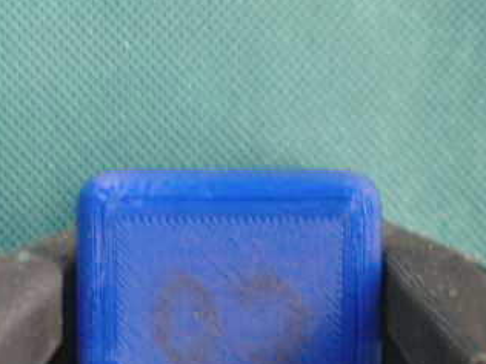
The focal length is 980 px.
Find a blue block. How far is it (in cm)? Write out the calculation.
Location: (228, 314)
Endpoints: (77, 314), (380, 314)
Size in the image = 380 - 77 = 303 px
True size ~ 4.0 cm
Distance from the camera = focal length * true size / size in the image = 980 * 4.0 / 303 = 12.9 cm
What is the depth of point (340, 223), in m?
0.129
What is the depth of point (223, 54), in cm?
17.1
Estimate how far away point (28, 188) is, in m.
0.174
